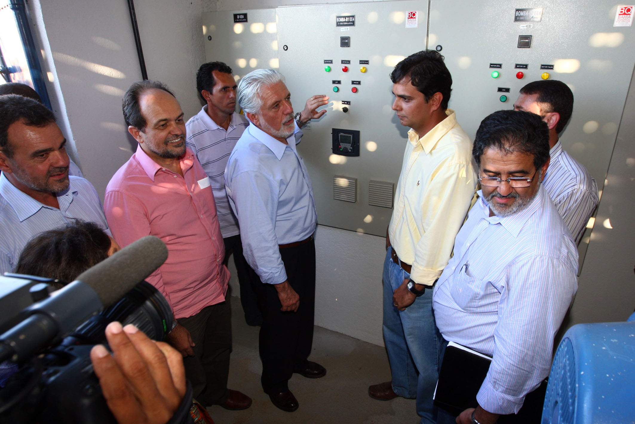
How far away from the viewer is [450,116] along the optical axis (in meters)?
1.61

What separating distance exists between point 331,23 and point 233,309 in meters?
2.30

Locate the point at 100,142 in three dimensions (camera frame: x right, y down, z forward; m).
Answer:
(-1.30, -0.42, 2.25)

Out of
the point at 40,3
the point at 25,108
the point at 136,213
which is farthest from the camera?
the point at 40,3

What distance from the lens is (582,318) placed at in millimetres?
2047

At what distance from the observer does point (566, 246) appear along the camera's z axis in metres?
1.09

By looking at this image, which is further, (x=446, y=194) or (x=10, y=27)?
(x=10, y=27)

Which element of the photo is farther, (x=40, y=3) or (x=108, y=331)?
(x=40, y=3)

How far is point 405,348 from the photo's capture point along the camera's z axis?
2.07m

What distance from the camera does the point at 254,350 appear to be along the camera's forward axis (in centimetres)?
269

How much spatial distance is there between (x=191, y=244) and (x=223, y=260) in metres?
0.34

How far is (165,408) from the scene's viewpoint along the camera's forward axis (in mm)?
548

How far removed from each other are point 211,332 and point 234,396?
1.61 feet

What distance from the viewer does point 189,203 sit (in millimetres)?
1681

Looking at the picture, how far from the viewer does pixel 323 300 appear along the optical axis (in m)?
2.80

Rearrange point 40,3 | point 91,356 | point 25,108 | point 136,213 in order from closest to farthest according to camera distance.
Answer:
point 91,356
point 25,108
point 136,213
point 40,3

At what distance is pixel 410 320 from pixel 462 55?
130 centimetres

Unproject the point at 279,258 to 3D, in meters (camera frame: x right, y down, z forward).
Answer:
(-0.18, 0.22, 1.81)

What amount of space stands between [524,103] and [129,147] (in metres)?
2.24

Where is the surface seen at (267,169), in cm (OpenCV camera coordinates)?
(-24, -20, 178)

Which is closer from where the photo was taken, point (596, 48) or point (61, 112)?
point (596, 48)

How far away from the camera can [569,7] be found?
61.9 inches

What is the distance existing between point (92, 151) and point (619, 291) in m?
2.98
